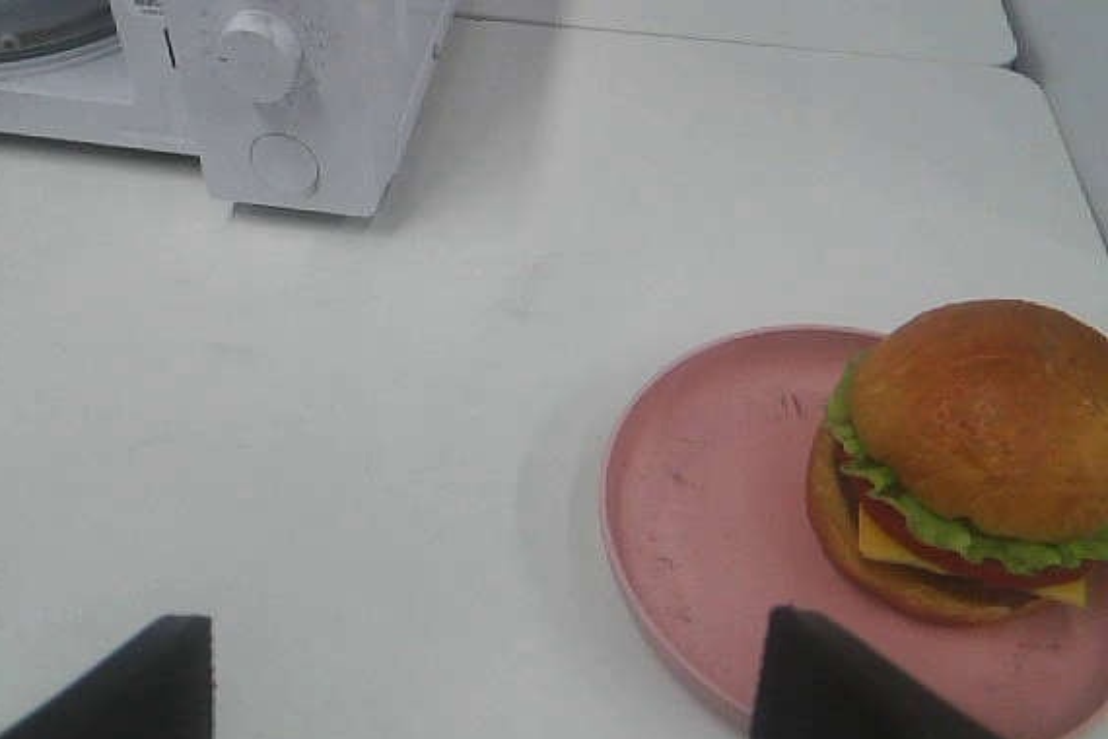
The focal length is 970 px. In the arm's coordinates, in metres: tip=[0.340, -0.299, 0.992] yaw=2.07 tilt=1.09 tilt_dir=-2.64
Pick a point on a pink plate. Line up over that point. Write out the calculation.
Pink plate: pixel (720, 527)
Going straight down, the gripper lands: below the image
Offset right in the image: about 0.106 m
Offset up in the image: about 0.185 m
Image right, in the arm's axes = (cos(yaw), sin(yaw)) = (cos(2.07), sin(2.07)) = (-0.479, 0.878)
Image up, in the arm's axes = (-sin(yaw), cos(yaw)) = (-0.878, -0.479)
Move = offset right * image right + offset up * image up = 0.106 * (-0.479, 0.878) + 0.185 * (-0.878, -0.479) = (-0.213, 0.004) m
Goal = tip + move = (0.340, -0.299) + (-0.213, 0.004) = (0.127, -0.295) m
Length of the move = sqrt((-0.213)^2 + 0.004^2) = 0.213 m
Lined up already (within 0.02 m)? 0.213 >= 0.02, so no
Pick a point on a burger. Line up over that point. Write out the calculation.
Burger: pixel (967, 457)
Going straight down, the gripper lands: below the image
Offset right in the image: about 0.168 m
Offset up in the image: about 0.156 m
Image right, in the arm's axes = (cos(yaw), sin(yaw)) = (cos(2.07), sin(2.07)) = (-0.479, 0.878)
Image up, in the arm's axes = (-sin(yaw), cos(yaw)) = (-0.878, -0.479)
Move = offset right * image right + offset up * image up = 0.168 * (-0.479, 0.878) + 0.156 * (-0.878, -0.479) = (-0.217, 0.073) m
Goal = tip + move = (0.340, -0.299) + (-0.217, 0.073) = (0.123, -0.226) m
Length of the move = sqrt((-0.217)^2 + 0.073^2) = 0.229 m
Lined up already (within 0.02 m)? 0.229 >= 0.02, so no
